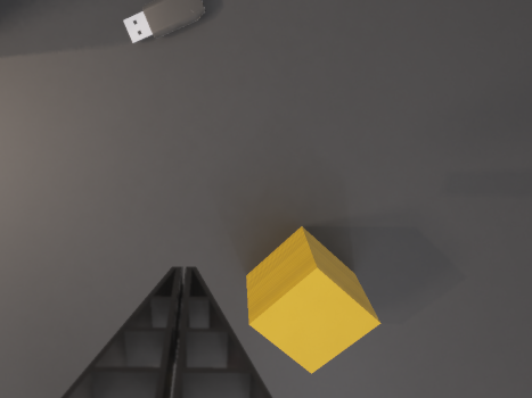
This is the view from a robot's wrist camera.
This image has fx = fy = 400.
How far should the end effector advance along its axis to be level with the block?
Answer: 5.0 cm.
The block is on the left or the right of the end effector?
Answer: Right.
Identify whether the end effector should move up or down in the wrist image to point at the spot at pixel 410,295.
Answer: Down.
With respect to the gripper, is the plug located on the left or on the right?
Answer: Left.
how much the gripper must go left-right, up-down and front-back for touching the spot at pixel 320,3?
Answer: Right 6.6 cm, up 9.8 cm, forward 10.5 cm.
